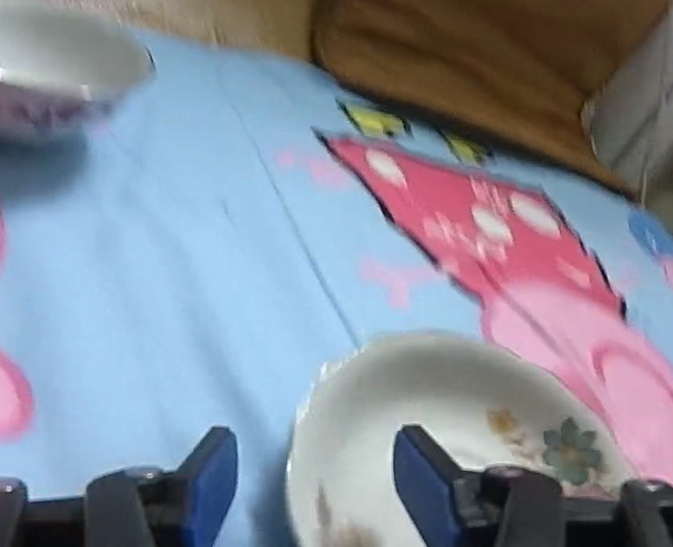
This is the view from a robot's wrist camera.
Input: How far from the camera would you say point column 63, row 385 is?
A: 95 mm
B: 157 mm
Output: B
Input: 80 mm: is point column 83, row 340 farther than that from the camera?
A: No
B: Yes
Output: B
Input: Report the point-to-point distance between point column 666, row 400 and point column 407, row 54.
A: 1353 mm
B: 340 mm
C: 171 mm
D: 679 mm
Output: B
Input: Is point column 666, row 400 more in the foreground than point column 596, row 86?
A: No
B: Yes
Output: B
